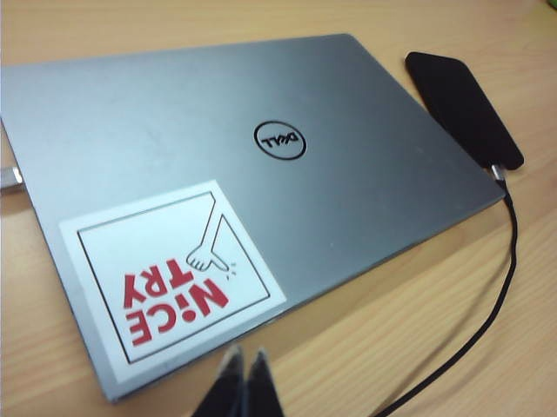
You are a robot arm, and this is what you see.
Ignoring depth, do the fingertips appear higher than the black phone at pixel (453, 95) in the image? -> no
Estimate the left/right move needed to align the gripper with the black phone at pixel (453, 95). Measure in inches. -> right by 7.2in
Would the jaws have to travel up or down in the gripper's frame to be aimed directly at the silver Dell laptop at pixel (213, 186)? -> down
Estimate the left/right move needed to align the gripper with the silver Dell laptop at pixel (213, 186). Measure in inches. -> left by 1.5in
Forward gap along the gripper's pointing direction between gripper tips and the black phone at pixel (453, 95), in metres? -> approx. 0.365m
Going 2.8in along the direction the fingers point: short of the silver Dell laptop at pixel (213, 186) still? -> yes
